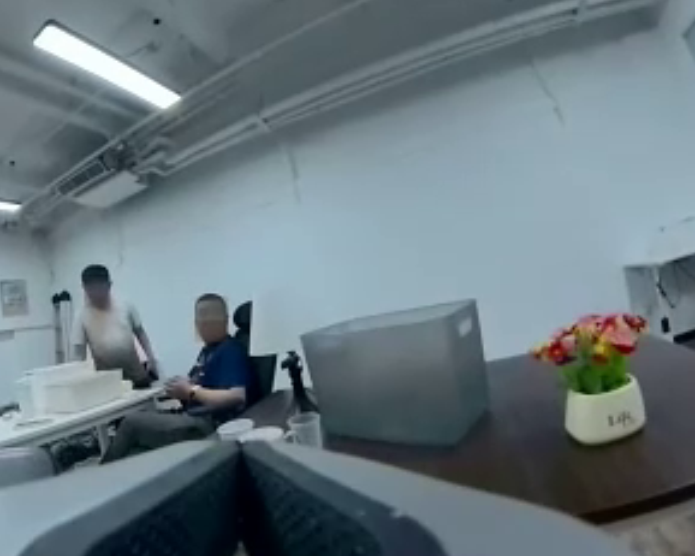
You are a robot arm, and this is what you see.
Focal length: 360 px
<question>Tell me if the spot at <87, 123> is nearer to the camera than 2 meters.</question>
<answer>No.</answer>
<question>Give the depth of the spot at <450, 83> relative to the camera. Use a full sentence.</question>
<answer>By my estimate, the spot at <450, 83> is 3.12 meters from the camera.</answer>
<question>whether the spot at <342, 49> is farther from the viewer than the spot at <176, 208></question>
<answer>No.</answer>
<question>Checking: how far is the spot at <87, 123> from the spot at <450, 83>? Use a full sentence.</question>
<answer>Taking depth into account, the spot at <87, 123> and the spot at <450, 83> are 3.51 meters apart.</answer>
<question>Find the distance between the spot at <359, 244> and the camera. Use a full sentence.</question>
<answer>The distance from the camera to the spot at <359, 244> is 3.31 meters.</answer>
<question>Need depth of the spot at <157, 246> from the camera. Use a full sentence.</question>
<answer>The camera depth at the spot at <157, 246> is 3.89 meters.</answer>
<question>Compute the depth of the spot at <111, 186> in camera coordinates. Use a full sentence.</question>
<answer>The distance between the lens and the spot at <111, 186> is 3.43 meters.</answer>
